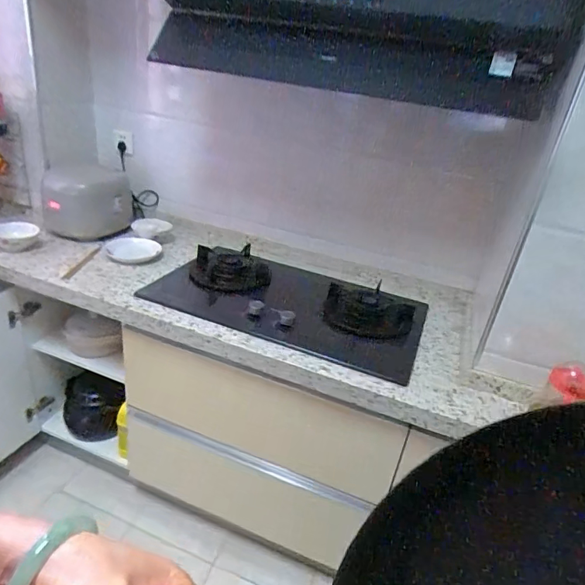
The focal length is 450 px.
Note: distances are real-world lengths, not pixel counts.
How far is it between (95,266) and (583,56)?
1282 mm

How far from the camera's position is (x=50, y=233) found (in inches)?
57.90

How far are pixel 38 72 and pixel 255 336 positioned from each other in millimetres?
1201

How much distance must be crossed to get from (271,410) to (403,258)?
26.30 inches

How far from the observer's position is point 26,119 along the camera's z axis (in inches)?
57.99

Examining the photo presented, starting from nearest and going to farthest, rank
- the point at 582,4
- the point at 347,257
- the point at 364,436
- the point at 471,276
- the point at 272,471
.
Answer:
the point at 582,4, the point at 364,436, the point at 272,471, the point at 471,276, the point at 347,257

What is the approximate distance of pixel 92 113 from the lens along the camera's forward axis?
5.259 feet

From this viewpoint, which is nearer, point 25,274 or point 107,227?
point 25,274

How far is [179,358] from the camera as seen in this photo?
3.917 feet

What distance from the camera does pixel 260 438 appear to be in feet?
3.95

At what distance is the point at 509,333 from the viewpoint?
108.2cm

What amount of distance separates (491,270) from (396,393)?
601 mm

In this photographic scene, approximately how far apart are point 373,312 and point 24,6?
53.75 inches

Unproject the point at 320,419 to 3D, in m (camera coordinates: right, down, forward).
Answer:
(0.069, 0.314, 1.100)

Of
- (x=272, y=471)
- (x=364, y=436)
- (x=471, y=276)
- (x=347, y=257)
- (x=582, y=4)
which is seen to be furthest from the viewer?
(x=347, y=257)

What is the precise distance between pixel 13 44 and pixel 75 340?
93.4 cm

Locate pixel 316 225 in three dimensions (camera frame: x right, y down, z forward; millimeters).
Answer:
(85, -234, 1556)

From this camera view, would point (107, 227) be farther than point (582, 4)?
Yes

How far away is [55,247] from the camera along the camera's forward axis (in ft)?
4.61

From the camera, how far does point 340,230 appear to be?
1558 mm

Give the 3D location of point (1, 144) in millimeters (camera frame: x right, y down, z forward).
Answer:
(-956, -487, 1464)

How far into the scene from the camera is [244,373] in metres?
1.13

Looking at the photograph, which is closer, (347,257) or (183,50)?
(183,50)
